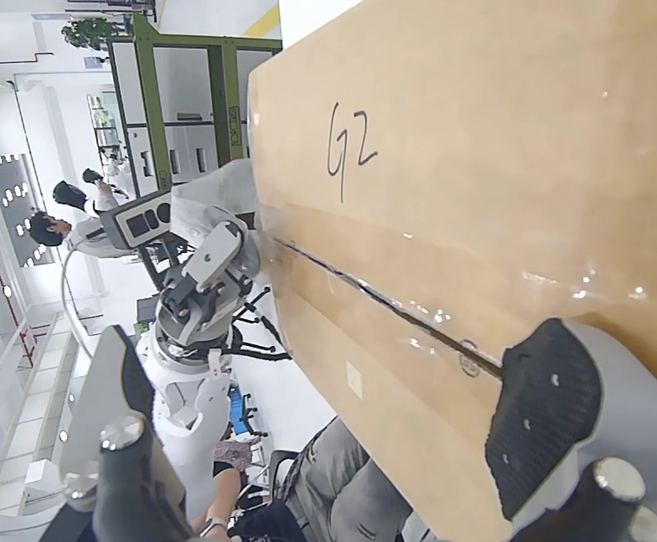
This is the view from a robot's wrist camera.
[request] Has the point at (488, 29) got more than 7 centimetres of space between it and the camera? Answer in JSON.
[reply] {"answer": true}
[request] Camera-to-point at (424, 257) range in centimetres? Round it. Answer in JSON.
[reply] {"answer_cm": 15}
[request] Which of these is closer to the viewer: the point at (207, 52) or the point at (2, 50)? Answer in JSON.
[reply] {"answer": "point at (207, 52)"}
